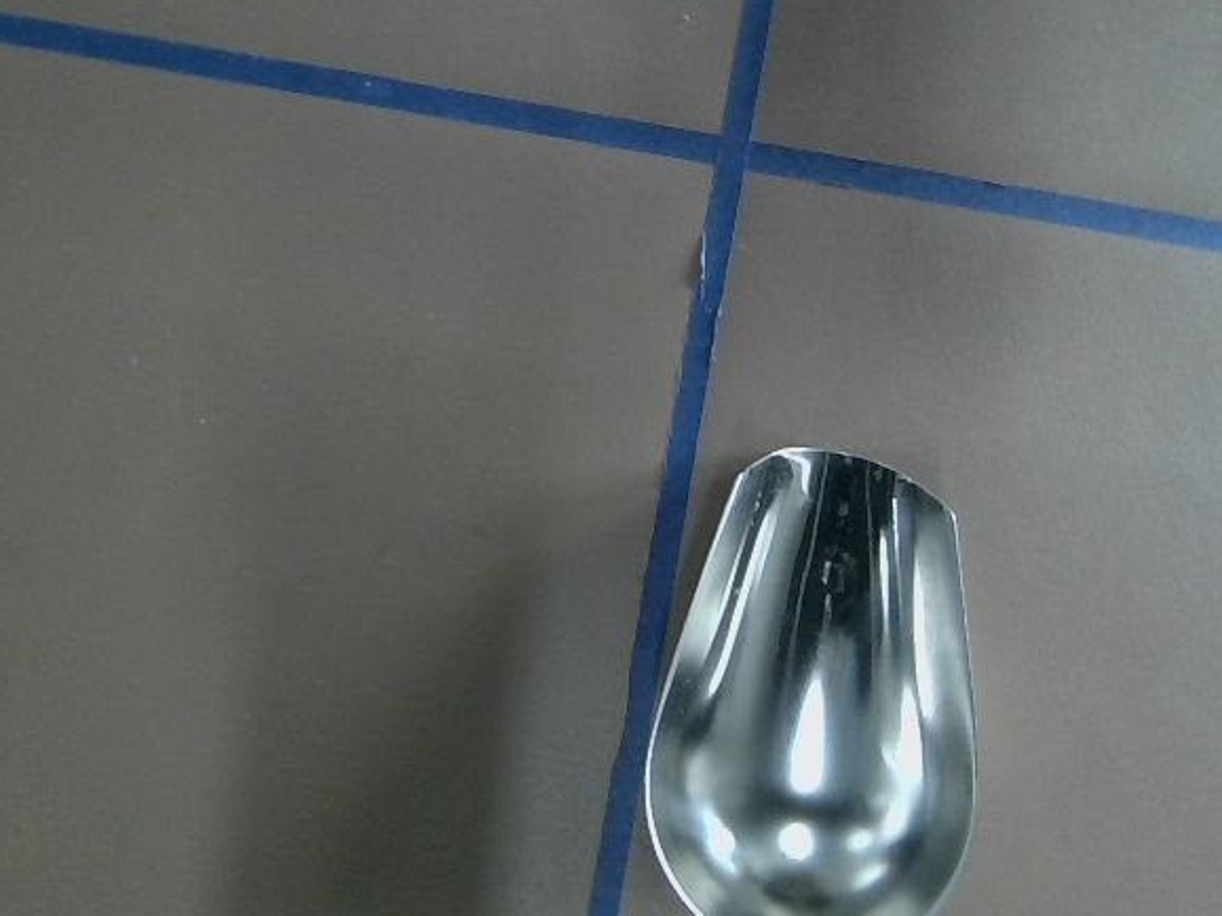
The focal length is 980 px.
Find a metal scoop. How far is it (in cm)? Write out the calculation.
Position in the image: (811, 767)
Edge pixels: (665, 682), (969, 682)
Apparent size = 969 - 665 = 304 px
True size ~ 9.5 cm
Depth = focal length * true size / apparent size = 980 * 9.5 / 304 = 30.6 cm
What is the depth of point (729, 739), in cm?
29.8
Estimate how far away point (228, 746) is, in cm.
32.3
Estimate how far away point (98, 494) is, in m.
0.323
